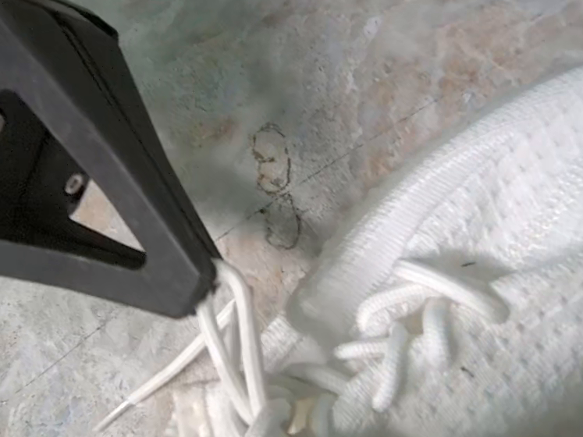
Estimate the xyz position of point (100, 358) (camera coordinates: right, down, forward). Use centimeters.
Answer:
(-8.2, 5.7, 22.5)

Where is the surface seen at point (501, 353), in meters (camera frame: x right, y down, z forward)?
(0.053, 0.032, 0.130)

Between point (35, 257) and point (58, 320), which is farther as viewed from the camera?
point (58, 320)

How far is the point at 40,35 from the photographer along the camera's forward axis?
0.13m

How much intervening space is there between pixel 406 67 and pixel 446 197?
8.4 centimetres

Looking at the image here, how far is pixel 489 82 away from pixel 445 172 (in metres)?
0.06

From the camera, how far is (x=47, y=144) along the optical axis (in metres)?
0.15

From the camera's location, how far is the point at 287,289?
0.20m

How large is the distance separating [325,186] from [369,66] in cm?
5.4

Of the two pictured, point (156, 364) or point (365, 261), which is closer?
point (365, 261)

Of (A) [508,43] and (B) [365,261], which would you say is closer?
(B) [365,261]

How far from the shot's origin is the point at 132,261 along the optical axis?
0.14m

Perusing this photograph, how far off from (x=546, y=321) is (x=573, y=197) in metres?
0.04

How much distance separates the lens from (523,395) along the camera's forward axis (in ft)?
0.41

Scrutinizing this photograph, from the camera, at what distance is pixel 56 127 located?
0.418ft

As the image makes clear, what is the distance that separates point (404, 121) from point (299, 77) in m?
0.06

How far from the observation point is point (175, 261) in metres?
0.13

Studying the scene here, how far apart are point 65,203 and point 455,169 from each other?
11.7cm

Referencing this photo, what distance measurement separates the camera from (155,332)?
8.64 inches

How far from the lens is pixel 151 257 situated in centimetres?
13.1

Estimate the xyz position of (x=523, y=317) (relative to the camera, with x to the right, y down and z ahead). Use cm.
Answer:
(5.9, 2.4, 13.1)

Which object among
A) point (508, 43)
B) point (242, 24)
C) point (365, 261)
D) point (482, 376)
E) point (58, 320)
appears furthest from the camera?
point (242, 24)

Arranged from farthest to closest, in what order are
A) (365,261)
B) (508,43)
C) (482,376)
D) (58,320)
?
(58,320) → (508,43) → (365,261) → (482,376)
